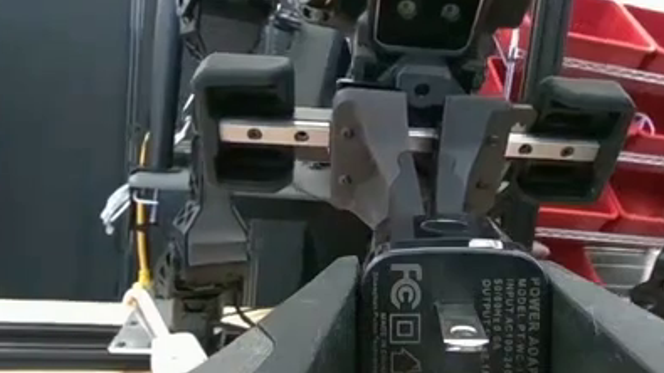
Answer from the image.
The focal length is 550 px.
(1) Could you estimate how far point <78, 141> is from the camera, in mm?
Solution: About 2406 millimetres
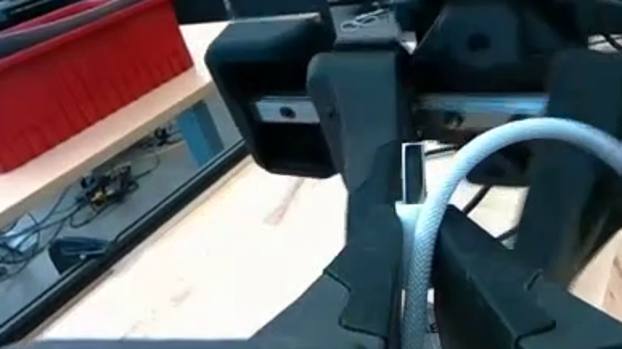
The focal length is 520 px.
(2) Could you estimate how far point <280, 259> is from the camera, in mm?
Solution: About 522 millimetres
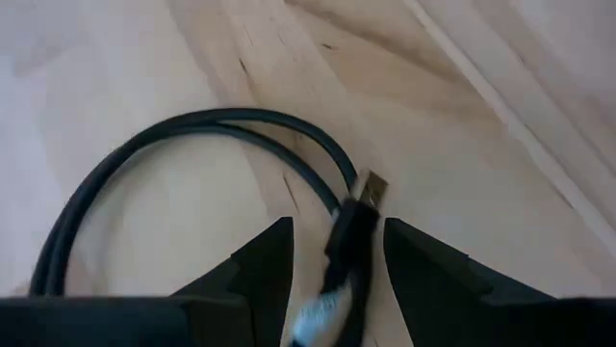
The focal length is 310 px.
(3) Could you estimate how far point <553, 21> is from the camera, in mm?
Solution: About 133 millimetres
